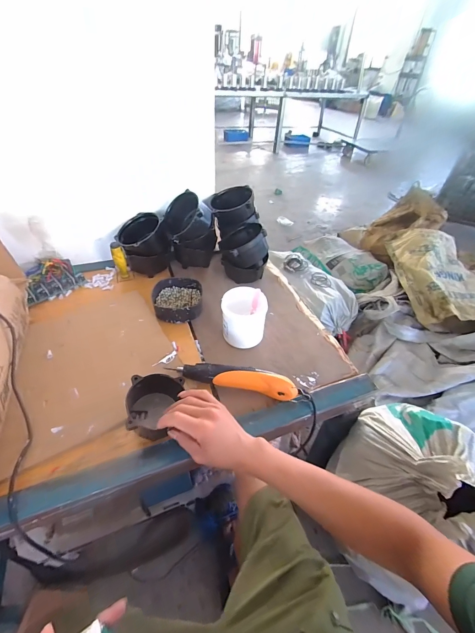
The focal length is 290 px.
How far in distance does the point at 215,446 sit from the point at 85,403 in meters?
0.276

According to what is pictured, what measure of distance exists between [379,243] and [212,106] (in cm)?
165.1

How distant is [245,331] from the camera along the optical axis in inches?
25.27

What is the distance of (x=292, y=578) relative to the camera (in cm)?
49.9

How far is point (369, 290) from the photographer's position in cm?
201.9

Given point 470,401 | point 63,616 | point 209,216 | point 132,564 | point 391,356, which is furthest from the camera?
point 391,356

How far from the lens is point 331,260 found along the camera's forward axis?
6.768 ft

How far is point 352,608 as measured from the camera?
95.5 centimetres

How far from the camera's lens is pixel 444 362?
147.5 cm

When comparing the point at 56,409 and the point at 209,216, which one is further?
the point at 209,216

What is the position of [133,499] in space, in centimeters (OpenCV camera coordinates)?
(-30.4, 53.5, 84.2)

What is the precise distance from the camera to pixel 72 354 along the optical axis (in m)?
0.607

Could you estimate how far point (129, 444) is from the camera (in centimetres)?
48.7

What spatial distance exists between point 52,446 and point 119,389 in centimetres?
13.3

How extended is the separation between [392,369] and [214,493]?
95.2 centimetres

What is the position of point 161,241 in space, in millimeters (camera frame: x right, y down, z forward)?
(-211, -207, 798)

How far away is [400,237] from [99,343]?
2.002 m

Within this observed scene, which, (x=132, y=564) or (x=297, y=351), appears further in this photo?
(x=132, y=564)

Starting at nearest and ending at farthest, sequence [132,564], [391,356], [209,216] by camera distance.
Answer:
[209,216]
[132,564]
[391,356]

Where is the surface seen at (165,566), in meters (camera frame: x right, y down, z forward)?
(-0.232, 0.812, 0.932)

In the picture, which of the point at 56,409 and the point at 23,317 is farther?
the point at 23,317

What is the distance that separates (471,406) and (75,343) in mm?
1514

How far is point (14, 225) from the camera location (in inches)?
29.01
